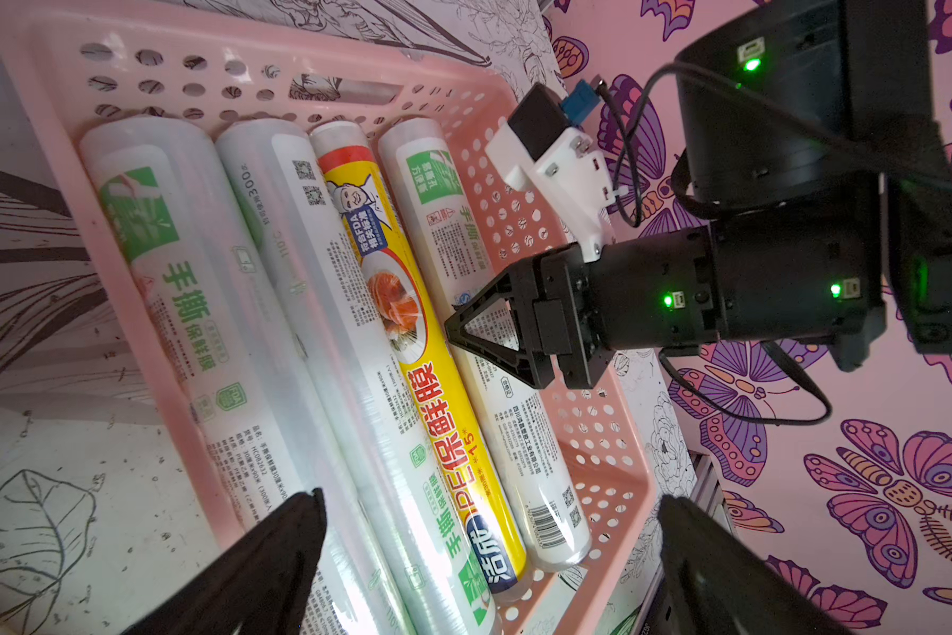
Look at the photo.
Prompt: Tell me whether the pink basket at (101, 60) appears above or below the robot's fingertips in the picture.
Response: above

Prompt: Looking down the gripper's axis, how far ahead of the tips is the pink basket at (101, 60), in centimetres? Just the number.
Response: 9.1

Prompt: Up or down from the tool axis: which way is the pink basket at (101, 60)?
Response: up

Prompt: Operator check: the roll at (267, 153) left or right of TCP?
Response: left

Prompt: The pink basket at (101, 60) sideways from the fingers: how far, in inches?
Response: left 5.6

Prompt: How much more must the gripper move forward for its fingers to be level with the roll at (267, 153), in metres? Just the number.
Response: 0.134

